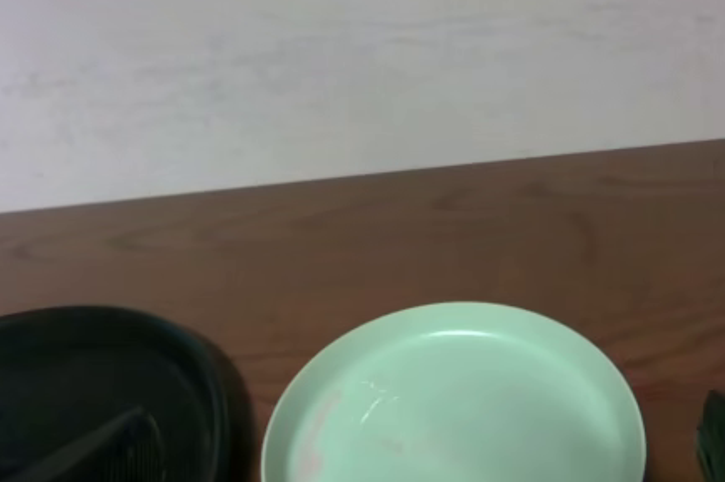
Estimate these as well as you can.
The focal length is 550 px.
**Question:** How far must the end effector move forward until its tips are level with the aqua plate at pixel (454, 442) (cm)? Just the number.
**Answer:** 14.6

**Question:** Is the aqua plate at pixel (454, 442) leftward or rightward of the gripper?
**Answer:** right

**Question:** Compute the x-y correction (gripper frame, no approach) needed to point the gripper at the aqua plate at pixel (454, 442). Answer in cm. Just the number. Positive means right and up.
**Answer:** 2.1, -14.2

